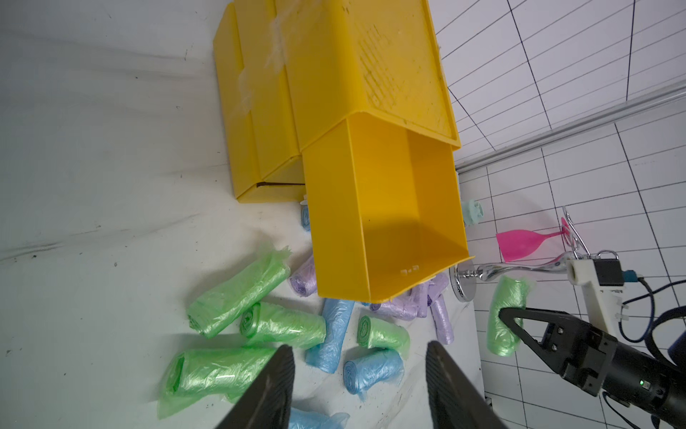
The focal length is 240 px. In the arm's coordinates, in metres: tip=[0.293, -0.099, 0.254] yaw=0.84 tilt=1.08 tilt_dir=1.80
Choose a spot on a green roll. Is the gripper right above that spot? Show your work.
Green roll: pixel (270, 324)
Going straight down, the gripper lands at: (191, 324)
Error right in the image ≈ 0.075 m
Error up in the image ≈ -0.003 m
Image right, in the arm's axes = (cos(yaw), sin(yaw)) = (cos(0.84), sin(0.84)) = (0.667, 0.745)
Image up, in the arm's axes = (-sin(yaw), cos(yaw)) = (-0.745, 0.667)
Move = error right × image right + error up × image up = 0.075 × (0.667, 0.745) + (-0.003) × (-0.745, 0.667) = (0.052, 0.054) m
New position = tip + move = (0.293, -0.099) + (0.052, 0.054) = (0.345, -0.045) m
Length of the move = √(0.052² + 0.054²) = 0.075 m
Lined up (within 0.02 m)? 0.075 ≥ 0.02, so no
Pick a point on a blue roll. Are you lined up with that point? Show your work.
Blue roll: pixel (379, 367)
Going straight down, the gripper lands at: (191, 324)
Error right in the image ≈ 0.269 m
Error up in the image ≈ -0.071 m
Image right, in the arm's axes = (cos(yaw), sin(yaw)) = (cos(0.84), sin(0.84)) = (0.667, 0.745)
Image up, in the arm's axes = (-sin(yaw), cos(yaw)) = (-0.745, 0.667)
Move = error right × image right + error up × image up = 0.269 × (0.667, 0.745) + (-0.071) × (-0.745, 0.667) = (0.232, 0.153) m
New position = tip + move = (0.293, -0.099) + (0.232, 0.153) = (0.525, 0.054) m
Length of the move = √(0.232² + 0.153²) = 0.278 m
Lined up (within 0.02 m)? 0.278 ≥ 0.02, so no
